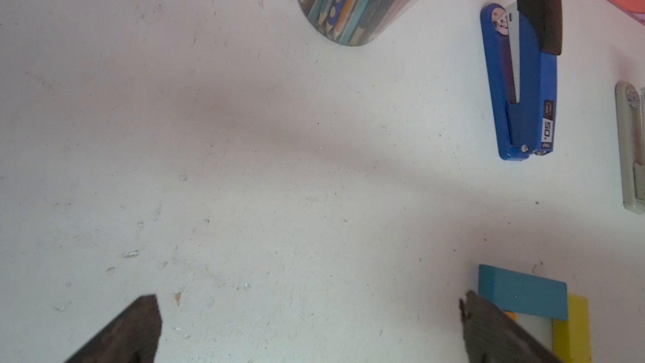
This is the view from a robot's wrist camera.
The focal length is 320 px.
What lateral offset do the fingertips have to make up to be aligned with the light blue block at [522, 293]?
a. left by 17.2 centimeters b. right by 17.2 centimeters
b
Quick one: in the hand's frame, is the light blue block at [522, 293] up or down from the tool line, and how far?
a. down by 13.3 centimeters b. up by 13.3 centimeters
a
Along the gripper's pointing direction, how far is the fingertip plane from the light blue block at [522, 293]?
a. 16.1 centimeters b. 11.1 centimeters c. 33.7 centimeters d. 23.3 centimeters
b
